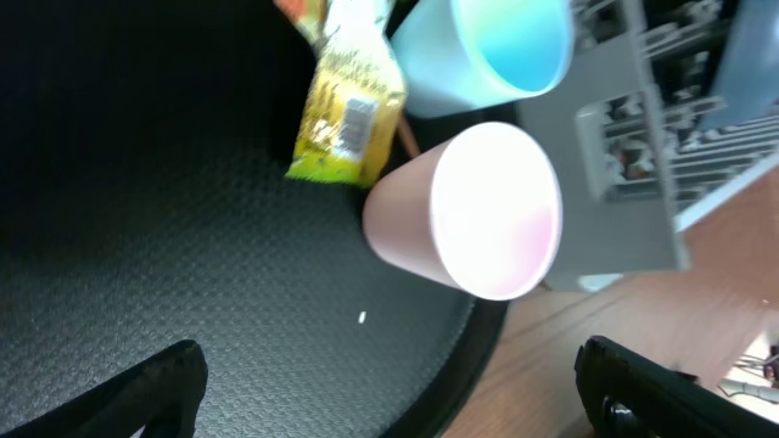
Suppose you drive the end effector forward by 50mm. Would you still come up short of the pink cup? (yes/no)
Yes.
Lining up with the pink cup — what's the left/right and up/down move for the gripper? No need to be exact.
Right 30mm, up 3mm.
